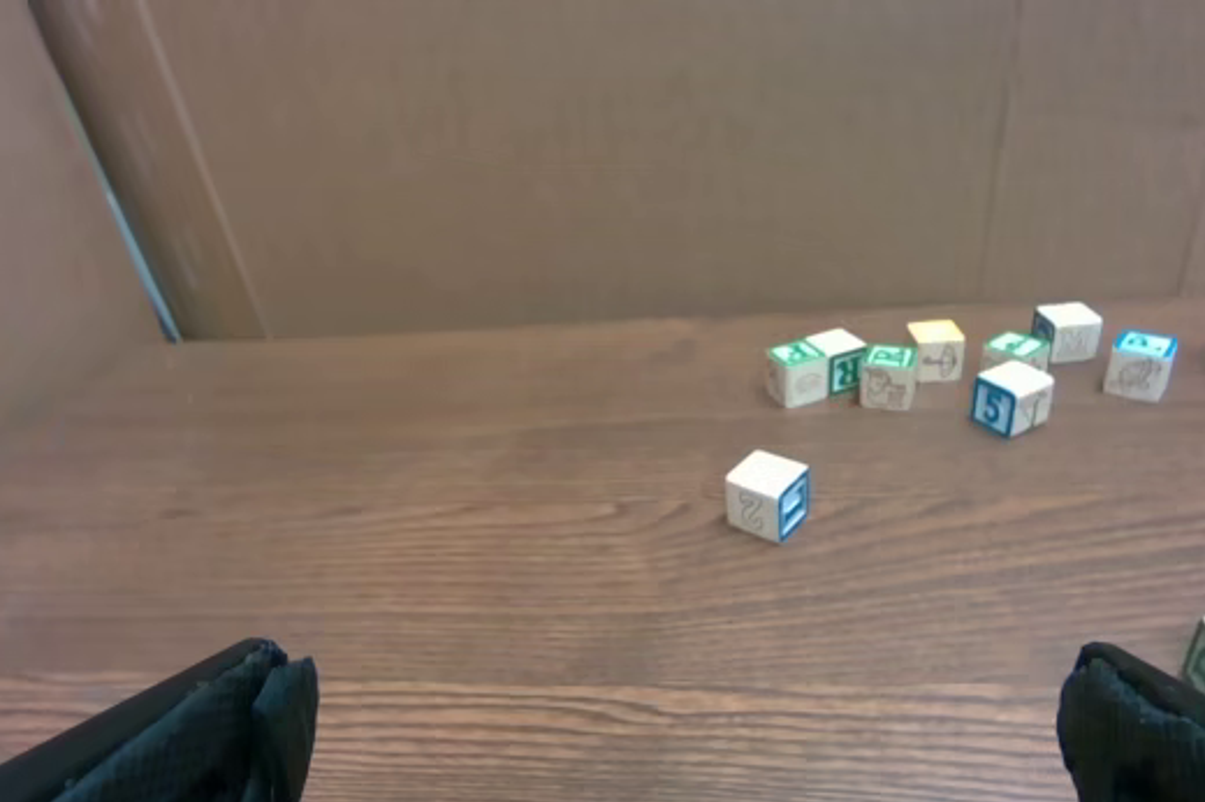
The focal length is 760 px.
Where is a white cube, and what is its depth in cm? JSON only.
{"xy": [768, 485], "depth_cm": 35.8}
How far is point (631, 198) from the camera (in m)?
0.592
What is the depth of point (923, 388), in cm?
48.1
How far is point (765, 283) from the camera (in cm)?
61.2
